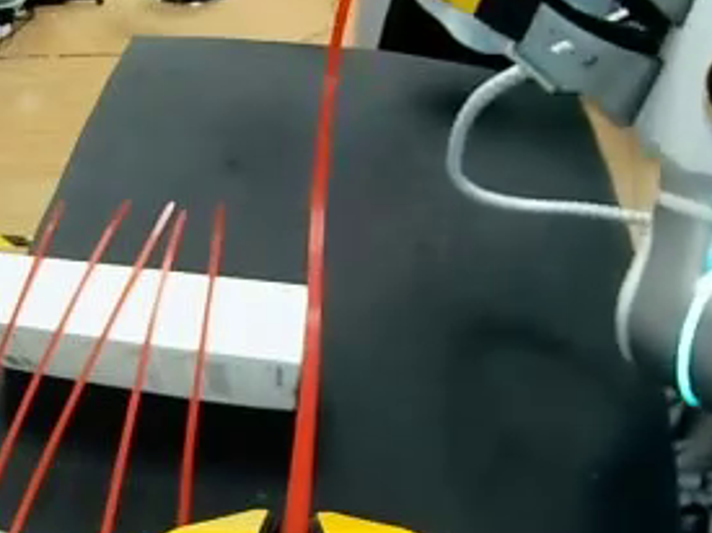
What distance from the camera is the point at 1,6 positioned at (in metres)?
1.909

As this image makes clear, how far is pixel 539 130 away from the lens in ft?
2.346

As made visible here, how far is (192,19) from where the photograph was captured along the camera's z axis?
6.842 ft

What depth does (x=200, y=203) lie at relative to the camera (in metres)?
0.571

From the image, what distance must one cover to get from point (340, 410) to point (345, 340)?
0.069m

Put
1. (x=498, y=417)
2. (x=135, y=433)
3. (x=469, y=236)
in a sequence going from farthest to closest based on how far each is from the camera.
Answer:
1. (x=469, y=236)
2. (x=498, y=417)
3. (x=135, y=433)

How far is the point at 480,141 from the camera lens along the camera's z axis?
684mm

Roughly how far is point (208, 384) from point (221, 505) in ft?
0.337

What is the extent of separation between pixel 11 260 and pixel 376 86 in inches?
20.27

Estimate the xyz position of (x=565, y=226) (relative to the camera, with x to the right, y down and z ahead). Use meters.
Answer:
(0.252, -0.048, 0.625)

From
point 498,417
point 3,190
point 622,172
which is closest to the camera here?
point 498,417

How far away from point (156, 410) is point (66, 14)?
234.8 centimetres

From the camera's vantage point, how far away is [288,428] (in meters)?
0.452

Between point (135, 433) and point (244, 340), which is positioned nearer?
point (244, 340)

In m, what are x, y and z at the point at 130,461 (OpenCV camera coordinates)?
(-0.187, 0.165, 0.413)

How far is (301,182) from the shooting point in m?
0.605

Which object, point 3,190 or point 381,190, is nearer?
point 381,190

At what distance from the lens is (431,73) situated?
750 mm

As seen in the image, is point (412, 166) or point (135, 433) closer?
point (135, 433)

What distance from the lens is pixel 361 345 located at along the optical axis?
50.5 cm

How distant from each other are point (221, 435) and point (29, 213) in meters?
1.377

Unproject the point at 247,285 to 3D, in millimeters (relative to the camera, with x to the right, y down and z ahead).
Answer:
(-80, 14, 399)

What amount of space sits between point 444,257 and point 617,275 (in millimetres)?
218
